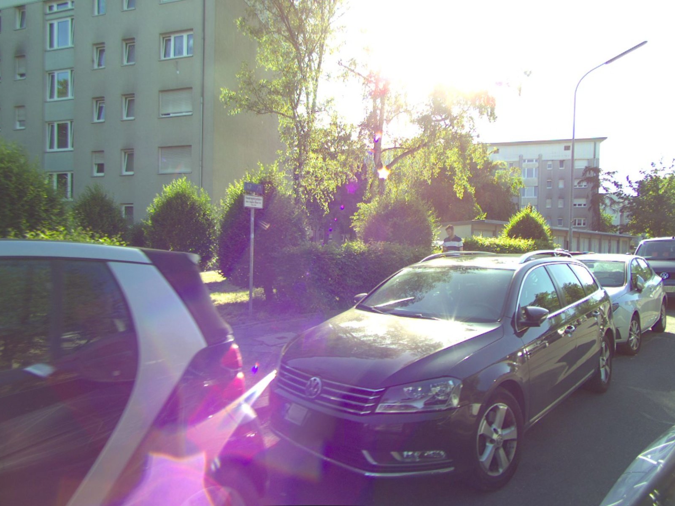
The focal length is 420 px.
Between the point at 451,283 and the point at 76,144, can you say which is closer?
the point at 451,283

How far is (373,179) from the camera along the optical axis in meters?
21.4

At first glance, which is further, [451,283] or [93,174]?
[93,174]

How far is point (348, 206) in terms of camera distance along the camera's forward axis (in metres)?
56.3

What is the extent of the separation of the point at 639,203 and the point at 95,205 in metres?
54.5

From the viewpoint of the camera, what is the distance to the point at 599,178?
55.1m

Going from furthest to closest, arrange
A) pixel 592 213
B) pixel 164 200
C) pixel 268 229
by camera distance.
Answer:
1. pixel 592 213
2. pixel 164 200
3. pixel 268 229

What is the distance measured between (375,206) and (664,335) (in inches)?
277

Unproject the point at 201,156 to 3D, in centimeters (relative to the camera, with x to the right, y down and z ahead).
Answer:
(-641, -438, 1932)

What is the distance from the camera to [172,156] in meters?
20.0

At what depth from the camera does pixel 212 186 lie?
1931 centimetres

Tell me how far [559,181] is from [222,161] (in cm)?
5564

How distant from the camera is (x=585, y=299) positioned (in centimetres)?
427

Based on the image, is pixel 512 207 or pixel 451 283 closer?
pixel 451 283

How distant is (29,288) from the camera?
1.55 meters

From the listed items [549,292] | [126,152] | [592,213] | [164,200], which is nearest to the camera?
[549,292]

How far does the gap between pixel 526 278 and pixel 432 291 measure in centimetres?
110

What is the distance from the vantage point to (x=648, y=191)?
4744 centimetres

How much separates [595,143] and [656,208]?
1566cm

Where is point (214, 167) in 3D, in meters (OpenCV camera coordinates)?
(-5.82, -3.87, 19.43)

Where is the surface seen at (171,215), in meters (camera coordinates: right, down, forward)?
(-5.12, -1.10, 12.60)

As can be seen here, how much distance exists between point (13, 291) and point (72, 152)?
24201mm

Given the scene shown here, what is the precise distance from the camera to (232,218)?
8.55 metres
